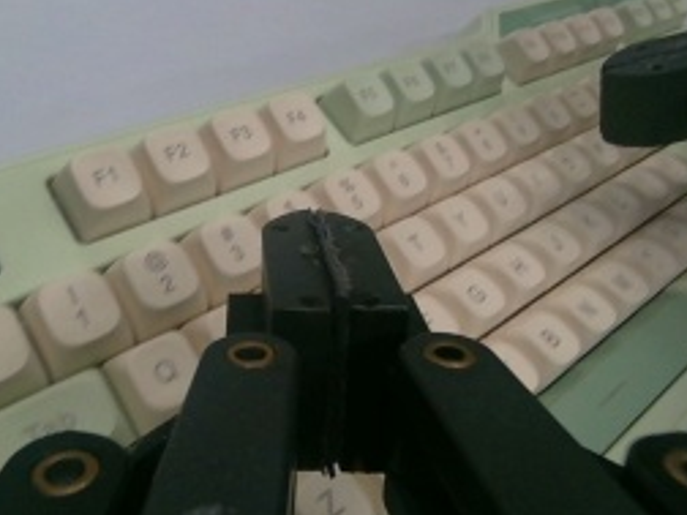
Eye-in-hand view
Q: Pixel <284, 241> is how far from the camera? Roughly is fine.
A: 9 centimeters
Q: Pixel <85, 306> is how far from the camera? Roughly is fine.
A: 11 centimeters
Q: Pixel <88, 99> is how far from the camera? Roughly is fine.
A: 19 centimeters
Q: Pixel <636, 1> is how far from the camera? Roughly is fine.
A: 28 centimeters
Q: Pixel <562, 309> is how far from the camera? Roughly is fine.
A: 17 centimeters
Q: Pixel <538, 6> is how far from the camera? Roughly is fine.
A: 27 centimeters
